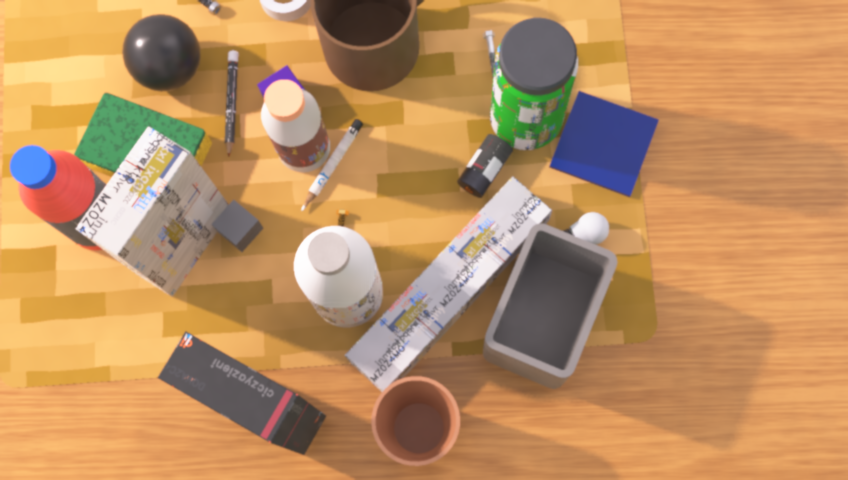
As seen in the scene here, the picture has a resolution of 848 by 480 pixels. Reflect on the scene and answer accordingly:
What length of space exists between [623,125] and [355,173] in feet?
0.780

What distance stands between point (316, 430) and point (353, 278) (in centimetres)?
16.0

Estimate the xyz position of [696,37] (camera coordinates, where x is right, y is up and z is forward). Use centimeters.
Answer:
(24.3, 18.1, 102.3)

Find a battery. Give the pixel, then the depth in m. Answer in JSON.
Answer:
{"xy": [485, 165], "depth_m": 0.972}

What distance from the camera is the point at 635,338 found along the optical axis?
961 millimetres

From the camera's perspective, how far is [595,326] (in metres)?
0.964

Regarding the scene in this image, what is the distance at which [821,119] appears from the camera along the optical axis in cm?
100.2

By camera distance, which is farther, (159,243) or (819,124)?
(819,124)

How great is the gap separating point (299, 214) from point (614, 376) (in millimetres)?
302

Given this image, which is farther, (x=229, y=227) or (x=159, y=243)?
(x=229, y=227)

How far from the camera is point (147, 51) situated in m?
0.963

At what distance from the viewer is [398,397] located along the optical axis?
0.908 m

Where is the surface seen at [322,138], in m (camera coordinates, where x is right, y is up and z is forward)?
(-0.085, 0.085, 0.959)

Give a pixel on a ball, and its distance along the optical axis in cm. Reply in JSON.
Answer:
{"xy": [161, 52], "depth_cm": 96.3}

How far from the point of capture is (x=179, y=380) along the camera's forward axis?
0.784m

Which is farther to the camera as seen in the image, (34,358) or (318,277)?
(34,358)

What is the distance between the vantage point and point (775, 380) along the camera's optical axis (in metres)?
0.951

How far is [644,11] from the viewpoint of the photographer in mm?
1030

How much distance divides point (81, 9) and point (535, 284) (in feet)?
1.580
